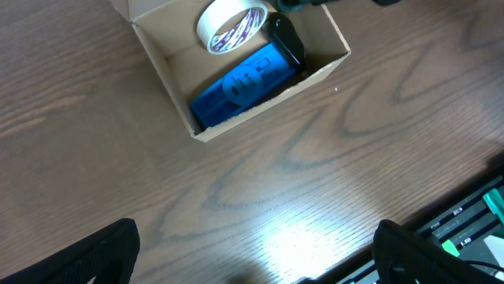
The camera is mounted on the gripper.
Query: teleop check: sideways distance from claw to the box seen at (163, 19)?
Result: 10.1 cm left.
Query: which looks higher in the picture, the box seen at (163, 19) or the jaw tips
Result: The box seen at (163, 19).
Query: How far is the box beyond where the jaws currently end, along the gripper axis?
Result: 24.6 cm.
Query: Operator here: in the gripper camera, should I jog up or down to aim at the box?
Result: Up.
